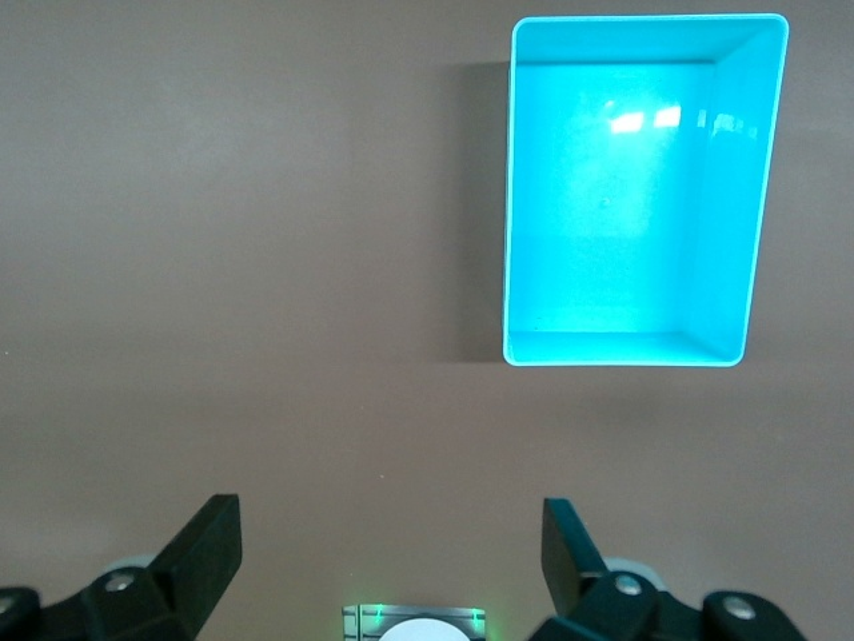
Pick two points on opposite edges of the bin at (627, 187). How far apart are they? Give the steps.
Actual size ≈ 25.2 cm
Edge pixels: (507, 186), (766, 194)
Size in pixels = √((766 − 507)² + (194 − 186)²) = 259 px
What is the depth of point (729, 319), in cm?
52.8
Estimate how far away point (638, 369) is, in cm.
62.4
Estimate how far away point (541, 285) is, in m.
0.605
